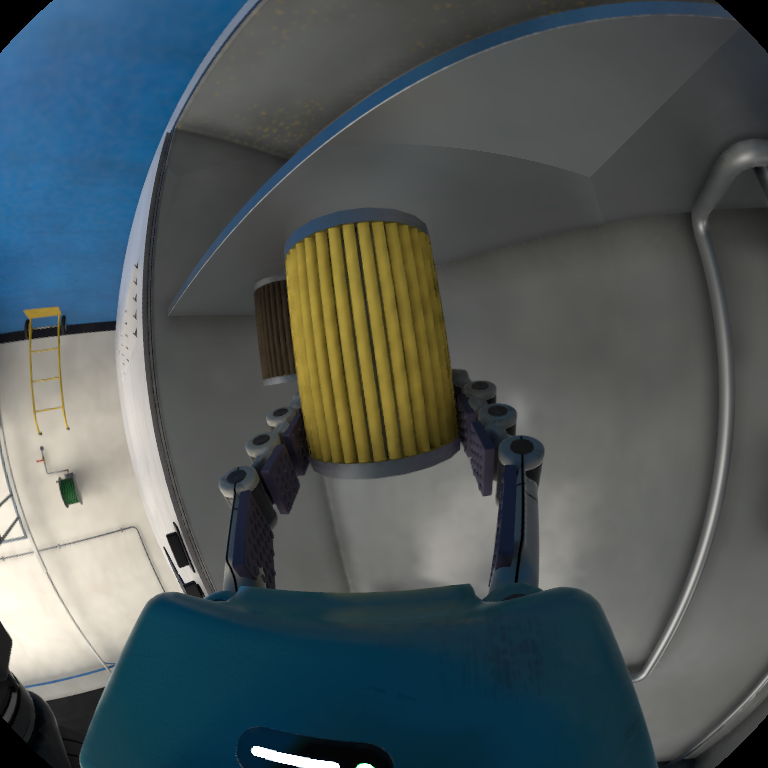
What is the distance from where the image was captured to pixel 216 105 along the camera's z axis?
0.26 metres

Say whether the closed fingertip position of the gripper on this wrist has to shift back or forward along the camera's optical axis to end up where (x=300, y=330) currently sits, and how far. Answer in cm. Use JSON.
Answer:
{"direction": "back", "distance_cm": 3.3}

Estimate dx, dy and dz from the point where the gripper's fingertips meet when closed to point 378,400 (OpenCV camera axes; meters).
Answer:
(-0.001, -0.008, -0.041)

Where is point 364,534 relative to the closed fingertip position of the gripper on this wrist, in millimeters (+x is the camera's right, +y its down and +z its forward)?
(-29, 218, 282)

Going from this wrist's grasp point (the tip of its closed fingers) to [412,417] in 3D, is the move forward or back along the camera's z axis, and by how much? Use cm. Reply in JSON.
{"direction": "back", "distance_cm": 3.8}

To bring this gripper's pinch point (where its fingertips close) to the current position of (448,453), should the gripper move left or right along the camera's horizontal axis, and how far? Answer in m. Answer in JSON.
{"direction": "right", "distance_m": 0.026}

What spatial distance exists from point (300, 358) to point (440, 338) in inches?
2.20

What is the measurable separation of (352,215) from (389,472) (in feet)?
0.31

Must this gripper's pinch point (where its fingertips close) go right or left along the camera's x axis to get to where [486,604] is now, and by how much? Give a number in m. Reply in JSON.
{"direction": "right", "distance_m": 0.017}

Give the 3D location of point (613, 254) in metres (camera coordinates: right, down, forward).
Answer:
(0.197, -0.111, 0.193)

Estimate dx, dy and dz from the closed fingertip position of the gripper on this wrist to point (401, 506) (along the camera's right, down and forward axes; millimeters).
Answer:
(24, 146, 228)

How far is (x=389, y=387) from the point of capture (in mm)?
105

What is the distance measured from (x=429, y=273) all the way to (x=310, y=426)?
78 millimetres

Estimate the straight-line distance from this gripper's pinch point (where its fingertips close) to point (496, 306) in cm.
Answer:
18.6

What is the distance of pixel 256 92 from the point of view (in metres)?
0.26

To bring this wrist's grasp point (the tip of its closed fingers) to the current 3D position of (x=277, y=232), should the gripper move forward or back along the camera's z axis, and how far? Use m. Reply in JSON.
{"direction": "forward", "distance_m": 0.030}

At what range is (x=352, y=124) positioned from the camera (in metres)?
0.09

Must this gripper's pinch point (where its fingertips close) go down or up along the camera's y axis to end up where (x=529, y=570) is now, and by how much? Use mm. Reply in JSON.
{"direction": "down", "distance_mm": 28}

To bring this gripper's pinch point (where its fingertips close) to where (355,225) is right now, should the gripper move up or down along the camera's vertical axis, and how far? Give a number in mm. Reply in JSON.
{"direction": "up", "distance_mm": 74}

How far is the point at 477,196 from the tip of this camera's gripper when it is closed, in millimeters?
147
